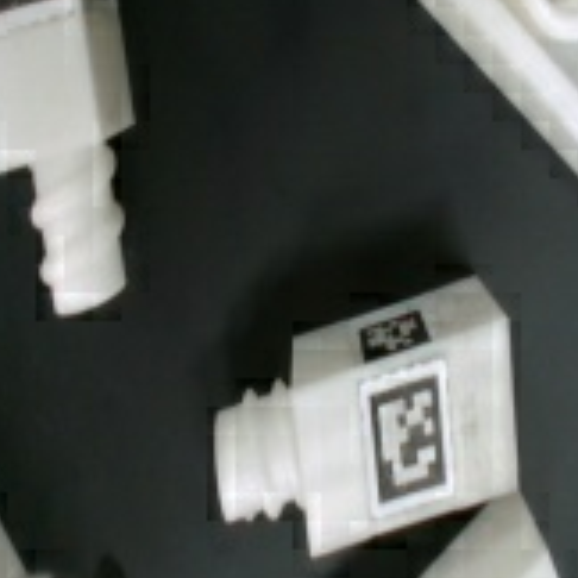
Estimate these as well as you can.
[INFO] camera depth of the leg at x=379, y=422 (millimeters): 162
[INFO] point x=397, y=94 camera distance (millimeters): 179
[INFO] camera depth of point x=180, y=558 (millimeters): 202
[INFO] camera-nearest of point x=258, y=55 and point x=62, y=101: point x=62, y=101
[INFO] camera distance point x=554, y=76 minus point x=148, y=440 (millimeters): -50
